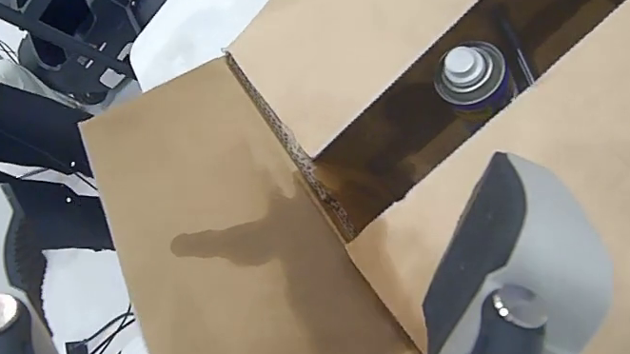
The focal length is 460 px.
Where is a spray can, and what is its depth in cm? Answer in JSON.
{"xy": [475, 77], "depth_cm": 27.8}
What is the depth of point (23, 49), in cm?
169.5
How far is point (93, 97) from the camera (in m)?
1.84
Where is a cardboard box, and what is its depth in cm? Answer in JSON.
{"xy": [285, 196], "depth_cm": 27.5}
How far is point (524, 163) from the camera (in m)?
0.09
